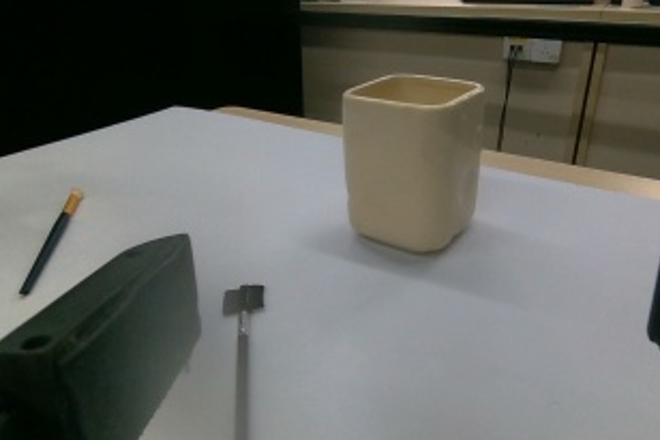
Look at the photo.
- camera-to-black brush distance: 0.238 metres.
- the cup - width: 0.096 metres.
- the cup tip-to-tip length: 0.135 metres.
